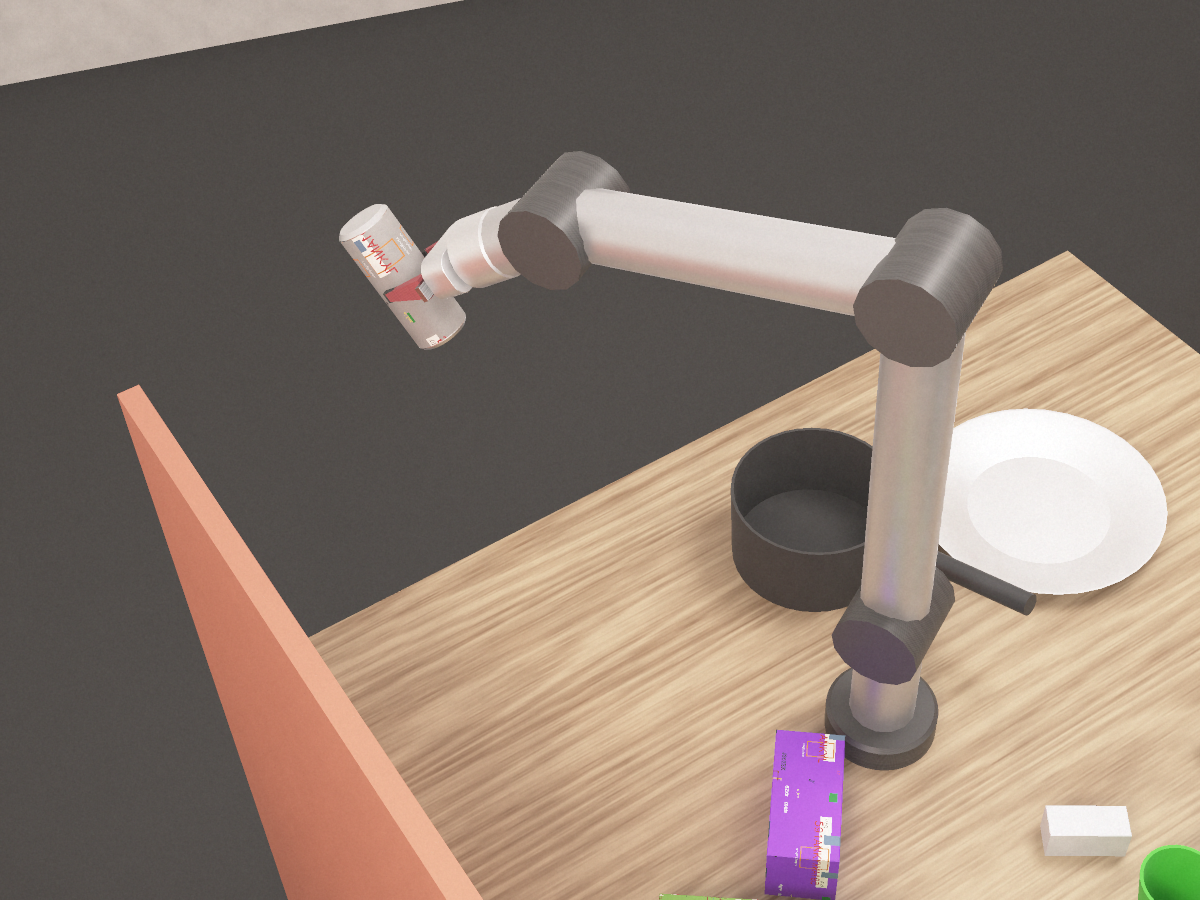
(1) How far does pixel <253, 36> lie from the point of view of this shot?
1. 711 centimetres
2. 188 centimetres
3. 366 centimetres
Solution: 3. 366 centimetres
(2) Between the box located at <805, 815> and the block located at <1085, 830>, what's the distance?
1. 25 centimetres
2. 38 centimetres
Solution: 1. 25 centimetres
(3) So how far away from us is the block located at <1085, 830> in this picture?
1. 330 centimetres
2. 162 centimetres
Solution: 2. 162 centimetres
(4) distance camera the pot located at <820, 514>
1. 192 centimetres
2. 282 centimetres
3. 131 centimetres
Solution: 1. 192 centimetres
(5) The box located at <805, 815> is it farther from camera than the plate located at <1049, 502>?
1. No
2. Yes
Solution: 1. No
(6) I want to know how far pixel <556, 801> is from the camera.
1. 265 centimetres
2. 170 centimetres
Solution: 2. 170 centimetres
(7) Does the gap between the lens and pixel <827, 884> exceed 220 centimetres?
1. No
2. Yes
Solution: 1. No
